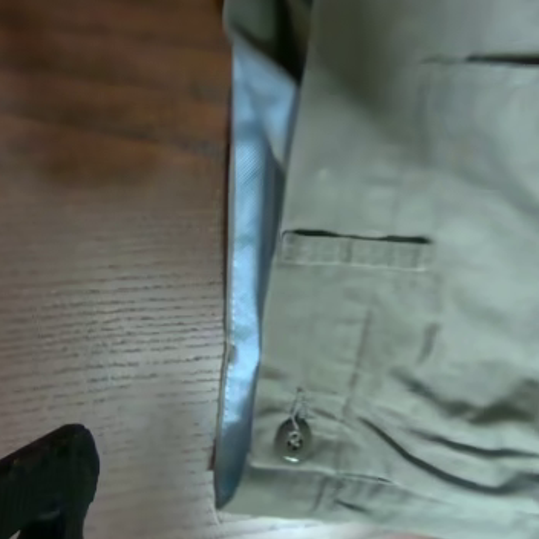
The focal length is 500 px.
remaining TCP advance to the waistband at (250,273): 10.1 cm
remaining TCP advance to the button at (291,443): 9.3 cm
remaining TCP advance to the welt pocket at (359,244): 11.3 cm
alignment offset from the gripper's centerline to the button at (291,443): left: 1.7 cm / down: 9.1 cm
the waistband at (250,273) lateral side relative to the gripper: left
